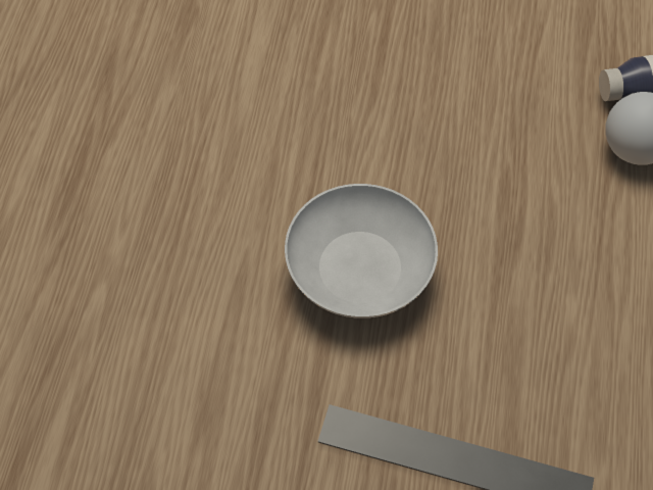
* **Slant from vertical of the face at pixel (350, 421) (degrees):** 90 degrees
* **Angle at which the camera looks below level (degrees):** 60 degrees
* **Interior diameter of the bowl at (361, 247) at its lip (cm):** 13 cm
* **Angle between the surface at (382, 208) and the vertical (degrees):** 41 degrees
